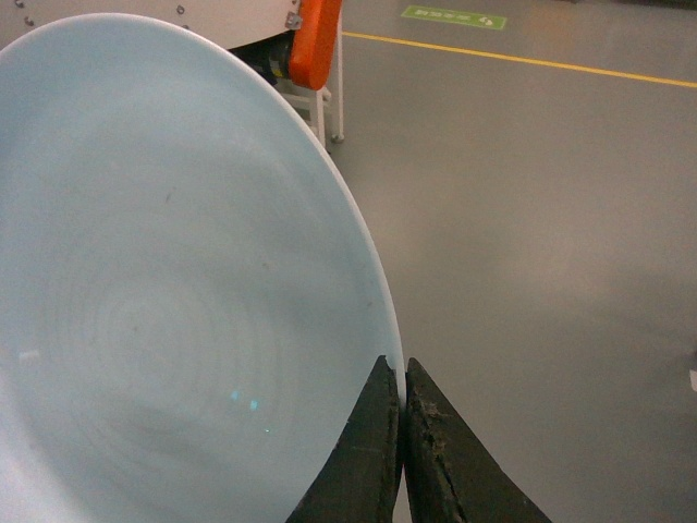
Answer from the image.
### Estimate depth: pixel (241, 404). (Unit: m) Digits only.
0.128

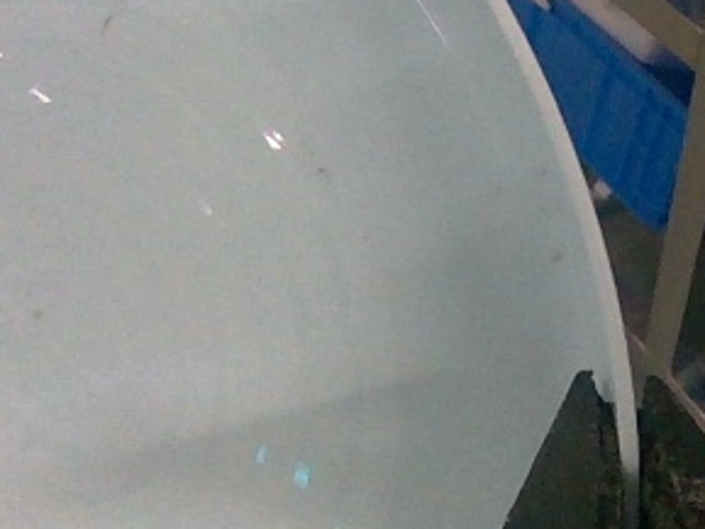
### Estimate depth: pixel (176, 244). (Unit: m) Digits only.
0.133

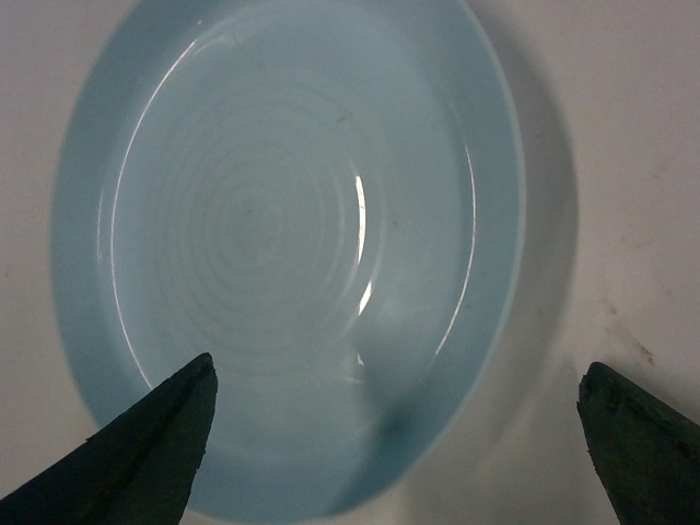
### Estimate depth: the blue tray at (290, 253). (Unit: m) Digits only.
0.146

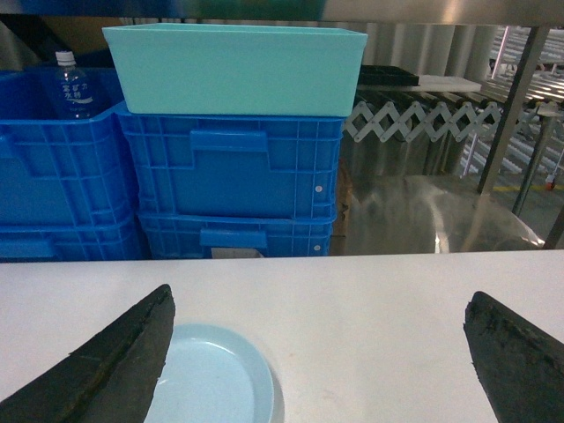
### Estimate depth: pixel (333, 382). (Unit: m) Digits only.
0.368

